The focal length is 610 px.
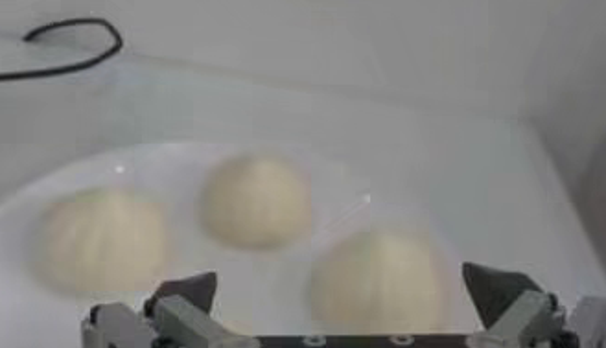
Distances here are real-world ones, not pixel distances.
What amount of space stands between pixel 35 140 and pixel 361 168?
295mm

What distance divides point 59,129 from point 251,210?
0.747 feet

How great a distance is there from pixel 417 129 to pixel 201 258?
1.052 ft

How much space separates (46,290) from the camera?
14.83 inches

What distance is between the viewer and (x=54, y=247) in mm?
385

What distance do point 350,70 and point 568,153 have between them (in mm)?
260

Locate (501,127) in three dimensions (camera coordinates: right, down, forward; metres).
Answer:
(0.219, -0.051, 0.661)

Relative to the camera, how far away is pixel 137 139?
56.1 cm

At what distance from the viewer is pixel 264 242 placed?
0.442 m

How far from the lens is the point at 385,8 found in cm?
61.2

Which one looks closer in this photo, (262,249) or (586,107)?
(262,249)

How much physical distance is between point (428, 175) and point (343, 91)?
0.140m

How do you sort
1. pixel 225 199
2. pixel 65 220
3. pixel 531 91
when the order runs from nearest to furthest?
pixel 65 220
pixel 225 199
pixel 531 91

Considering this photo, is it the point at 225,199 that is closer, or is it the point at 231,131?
the point at 225,199

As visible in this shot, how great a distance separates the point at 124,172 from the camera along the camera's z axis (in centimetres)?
46.8

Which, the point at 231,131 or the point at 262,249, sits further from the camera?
the point at 231,131

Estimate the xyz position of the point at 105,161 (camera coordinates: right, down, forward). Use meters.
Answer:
(-0.150, -0.010, 0.468)

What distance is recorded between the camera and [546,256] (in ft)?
1.634

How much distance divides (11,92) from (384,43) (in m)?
0.377

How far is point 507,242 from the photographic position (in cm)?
50.9

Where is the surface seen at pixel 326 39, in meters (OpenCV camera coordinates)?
(0.026, -0.142, 0.636)

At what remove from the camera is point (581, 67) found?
2.030 feet

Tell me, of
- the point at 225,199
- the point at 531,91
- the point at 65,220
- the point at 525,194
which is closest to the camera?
the point at 65,220
